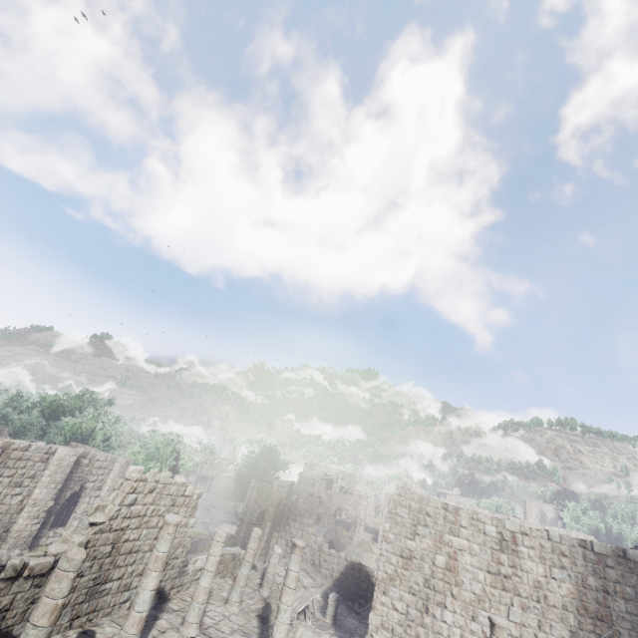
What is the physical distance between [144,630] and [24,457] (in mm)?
13903

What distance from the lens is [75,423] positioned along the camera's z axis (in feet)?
102

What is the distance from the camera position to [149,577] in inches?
397

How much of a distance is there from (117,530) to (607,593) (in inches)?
710

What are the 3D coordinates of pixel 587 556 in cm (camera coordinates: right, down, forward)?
(1028, 910, 1221)

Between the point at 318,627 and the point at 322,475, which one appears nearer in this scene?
the point at 318,627

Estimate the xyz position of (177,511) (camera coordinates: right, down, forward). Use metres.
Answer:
(-6.43, 8.79, 14.54)

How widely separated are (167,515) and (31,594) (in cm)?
379

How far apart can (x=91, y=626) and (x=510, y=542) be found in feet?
51.8

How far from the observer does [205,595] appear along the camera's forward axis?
12.5 m

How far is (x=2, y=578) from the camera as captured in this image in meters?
8.48

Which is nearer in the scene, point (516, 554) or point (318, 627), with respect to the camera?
point (516, 554)

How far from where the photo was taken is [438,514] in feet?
46.1

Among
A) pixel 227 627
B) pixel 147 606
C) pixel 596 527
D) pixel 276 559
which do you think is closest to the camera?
pixel 147 606

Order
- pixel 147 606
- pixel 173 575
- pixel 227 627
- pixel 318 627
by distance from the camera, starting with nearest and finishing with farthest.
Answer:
1. pixel 147 606
2. pixel 227 627
3. pixel 173 575
4. pixel 318 627

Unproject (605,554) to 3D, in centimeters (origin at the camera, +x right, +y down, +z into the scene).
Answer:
(1083, 891, 1205)

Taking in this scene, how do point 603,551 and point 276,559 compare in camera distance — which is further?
point 276,559

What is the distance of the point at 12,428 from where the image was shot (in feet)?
121

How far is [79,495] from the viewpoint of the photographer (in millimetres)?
23047

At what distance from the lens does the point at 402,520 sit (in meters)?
14.0

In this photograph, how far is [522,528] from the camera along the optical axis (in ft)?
43.1

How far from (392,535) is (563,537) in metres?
6.68

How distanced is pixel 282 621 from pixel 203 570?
12.2 feet
